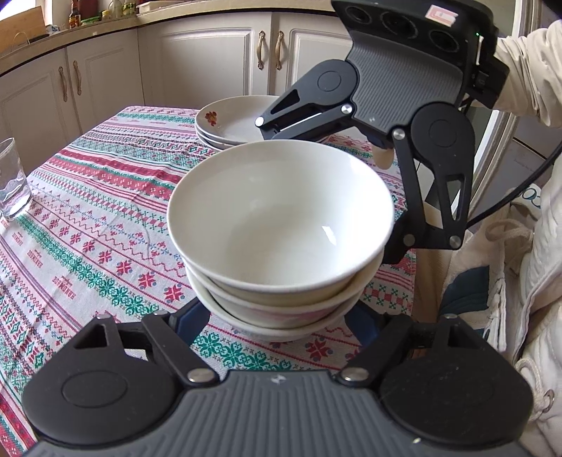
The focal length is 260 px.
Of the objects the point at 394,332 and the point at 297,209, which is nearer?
the point at 394,332

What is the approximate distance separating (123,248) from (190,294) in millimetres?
87

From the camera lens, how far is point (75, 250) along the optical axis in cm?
20.3

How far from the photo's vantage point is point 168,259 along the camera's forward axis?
0.679 feet

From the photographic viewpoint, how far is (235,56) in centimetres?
76.0

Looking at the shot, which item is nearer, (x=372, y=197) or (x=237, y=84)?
(x=372, y=197)

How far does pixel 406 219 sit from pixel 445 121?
2.60 inches

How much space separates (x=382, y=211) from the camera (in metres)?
0.12

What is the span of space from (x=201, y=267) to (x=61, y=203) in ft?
1.00

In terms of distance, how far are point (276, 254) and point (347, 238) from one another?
1.63 inches

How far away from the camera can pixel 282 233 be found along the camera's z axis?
0.520 feet

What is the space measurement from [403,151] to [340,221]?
0.06 meters

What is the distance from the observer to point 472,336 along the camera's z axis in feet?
0.23

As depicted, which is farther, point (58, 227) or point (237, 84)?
point (237, 84)

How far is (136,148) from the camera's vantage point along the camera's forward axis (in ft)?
1.13

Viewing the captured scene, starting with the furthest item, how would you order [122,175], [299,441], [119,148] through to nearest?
[119,148], [122,175], [299,441]

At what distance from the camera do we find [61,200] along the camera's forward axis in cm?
25.3

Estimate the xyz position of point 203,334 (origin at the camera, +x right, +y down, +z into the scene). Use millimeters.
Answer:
(-52, 67, 167)

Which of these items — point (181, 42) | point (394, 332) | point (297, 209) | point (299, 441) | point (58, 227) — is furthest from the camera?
point (181, 42)

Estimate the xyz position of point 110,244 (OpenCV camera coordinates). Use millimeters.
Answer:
(-160, 8, 213)

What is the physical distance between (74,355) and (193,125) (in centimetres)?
41.5

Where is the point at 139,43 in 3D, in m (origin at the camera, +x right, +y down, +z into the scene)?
(-0.610, -0.851, 0.791)

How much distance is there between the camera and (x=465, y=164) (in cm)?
11.6
